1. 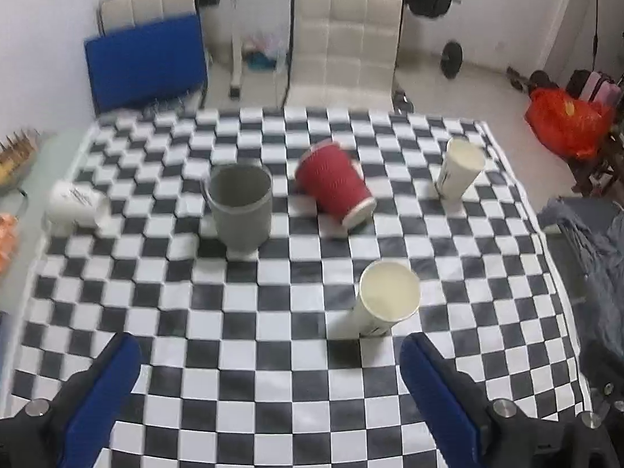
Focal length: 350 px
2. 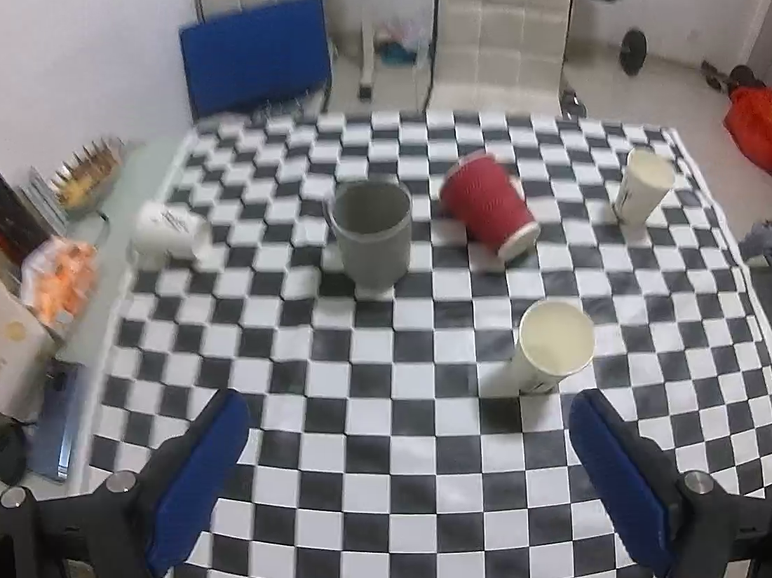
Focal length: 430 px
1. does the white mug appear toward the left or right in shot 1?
left
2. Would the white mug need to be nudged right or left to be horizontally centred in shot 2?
right
